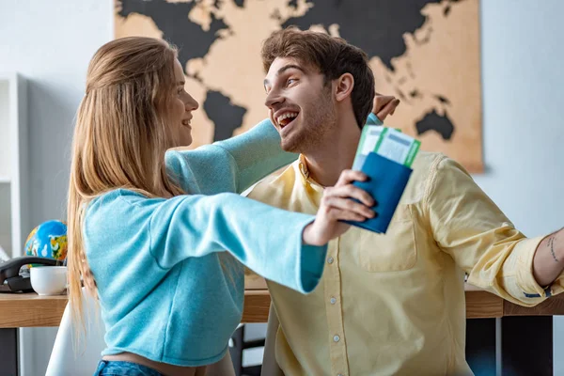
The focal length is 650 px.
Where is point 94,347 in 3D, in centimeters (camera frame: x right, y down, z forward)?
(-46, 39, 157)

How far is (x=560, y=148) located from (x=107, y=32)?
2443 mm

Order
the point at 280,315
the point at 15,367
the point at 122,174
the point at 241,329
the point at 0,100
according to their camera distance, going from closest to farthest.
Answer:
the point at 122,174, the point at 280,315, the point at 15,367, the point at 241,329, the point at 0,100

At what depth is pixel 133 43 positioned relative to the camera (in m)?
1.27

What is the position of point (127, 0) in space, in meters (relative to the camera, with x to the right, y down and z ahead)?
(-0.81, -0.98, 3.38)

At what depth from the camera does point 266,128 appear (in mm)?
1707

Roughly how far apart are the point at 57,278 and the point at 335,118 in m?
0.88

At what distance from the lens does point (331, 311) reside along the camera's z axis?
1440 millimetres

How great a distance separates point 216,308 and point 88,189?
33cm

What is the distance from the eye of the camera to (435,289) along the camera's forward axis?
1449mm

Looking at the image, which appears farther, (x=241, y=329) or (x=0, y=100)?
(x=0, y=100)

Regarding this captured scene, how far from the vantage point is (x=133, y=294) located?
3.76 ft

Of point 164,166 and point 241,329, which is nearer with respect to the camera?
point 164,166

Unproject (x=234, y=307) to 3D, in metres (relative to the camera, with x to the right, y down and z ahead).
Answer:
(-0.09, 0.24, 1.28)

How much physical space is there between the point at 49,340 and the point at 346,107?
8.01 feet

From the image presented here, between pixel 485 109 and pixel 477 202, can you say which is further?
pixel 485 109

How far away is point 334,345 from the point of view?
142 centimetres

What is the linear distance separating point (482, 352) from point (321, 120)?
1051 mm

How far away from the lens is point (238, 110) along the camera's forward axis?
3371 millimetres

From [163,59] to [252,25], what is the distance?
7.22 feet

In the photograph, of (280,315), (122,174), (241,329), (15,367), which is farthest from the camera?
(241,329)

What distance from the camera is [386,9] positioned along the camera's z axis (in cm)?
337

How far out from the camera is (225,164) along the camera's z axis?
1.53 m
